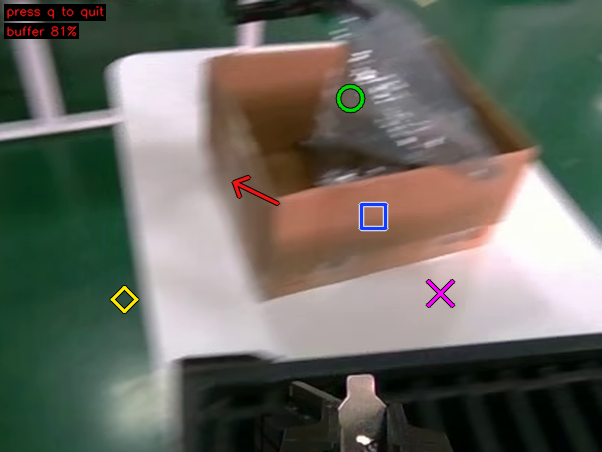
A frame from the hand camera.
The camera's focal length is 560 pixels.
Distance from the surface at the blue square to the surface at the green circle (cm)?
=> Roughly 19.2cm.
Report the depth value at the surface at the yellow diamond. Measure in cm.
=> Roughly 142.0cm.
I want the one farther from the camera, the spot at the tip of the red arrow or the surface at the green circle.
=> The spot at the tip of the red arrow.
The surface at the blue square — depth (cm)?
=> Roughly 58.7cm.
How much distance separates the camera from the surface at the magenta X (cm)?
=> Roughly 66.4cm.
